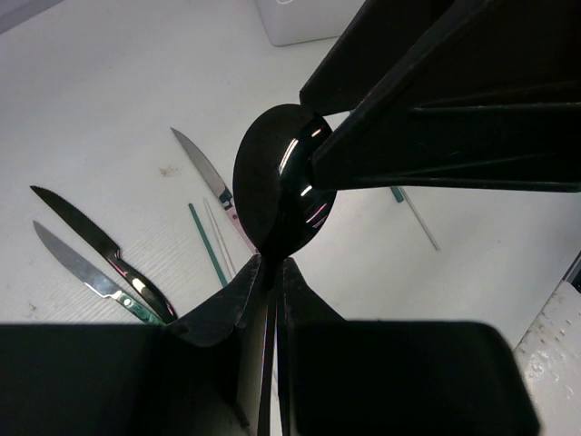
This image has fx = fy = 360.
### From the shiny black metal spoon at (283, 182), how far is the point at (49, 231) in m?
They're about 0.349 m apart.

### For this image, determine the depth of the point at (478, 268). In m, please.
Its depth is about 0.437 m.

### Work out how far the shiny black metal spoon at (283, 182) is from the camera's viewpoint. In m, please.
The depth is 0.123 m.

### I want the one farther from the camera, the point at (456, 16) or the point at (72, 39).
The point at (72, 39) is the more distant one.

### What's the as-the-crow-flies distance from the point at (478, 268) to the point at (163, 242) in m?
Estimated: 0.377 m.

